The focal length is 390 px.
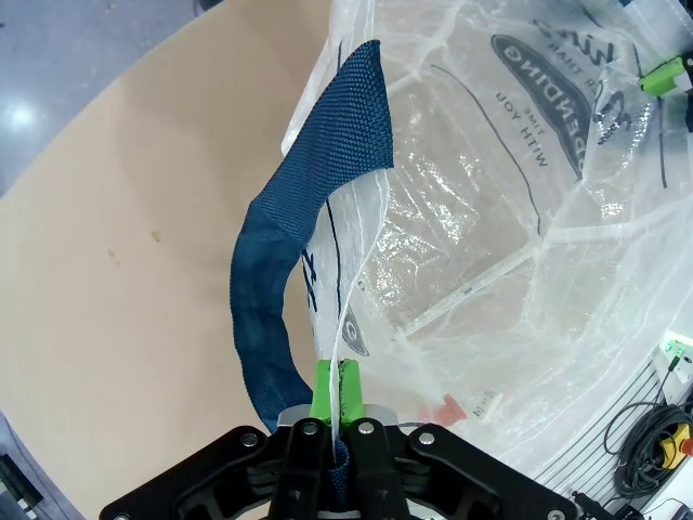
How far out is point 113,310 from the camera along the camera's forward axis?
0.382 metres

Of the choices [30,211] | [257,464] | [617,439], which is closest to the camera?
[257,464]

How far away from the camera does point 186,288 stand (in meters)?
0.386

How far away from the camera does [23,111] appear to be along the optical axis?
3.557 feet

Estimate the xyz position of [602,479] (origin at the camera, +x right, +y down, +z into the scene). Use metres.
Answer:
(0.546, 0.455, 0.616)

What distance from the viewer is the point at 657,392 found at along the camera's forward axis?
24.04 inches

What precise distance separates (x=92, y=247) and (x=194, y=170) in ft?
0.488

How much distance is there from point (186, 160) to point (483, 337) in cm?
36.4

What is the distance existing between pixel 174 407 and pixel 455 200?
0.378 metres

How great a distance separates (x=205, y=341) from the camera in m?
0.390

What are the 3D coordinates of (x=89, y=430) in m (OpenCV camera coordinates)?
(-0.320, 0.206, 0.385)

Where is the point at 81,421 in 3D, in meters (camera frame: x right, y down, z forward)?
(-0.329, 0.195, 0.384)

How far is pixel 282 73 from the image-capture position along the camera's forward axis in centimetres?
37.9

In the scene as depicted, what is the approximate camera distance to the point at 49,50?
3.526ft

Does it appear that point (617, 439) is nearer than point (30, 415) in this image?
No

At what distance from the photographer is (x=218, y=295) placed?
0.388 metres

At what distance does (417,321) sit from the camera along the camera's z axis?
1.291ft

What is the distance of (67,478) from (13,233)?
1.101ft

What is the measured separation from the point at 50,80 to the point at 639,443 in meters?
2.144

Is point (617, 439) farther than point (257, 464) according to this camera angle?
Yes

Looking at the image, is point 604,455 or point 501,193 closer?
point 501,193

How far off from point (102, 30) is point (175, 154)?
51.16 inches

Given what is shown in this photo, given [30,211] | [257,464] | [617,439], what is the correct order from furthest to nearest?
[617,439] > [30,211] > [257,464]
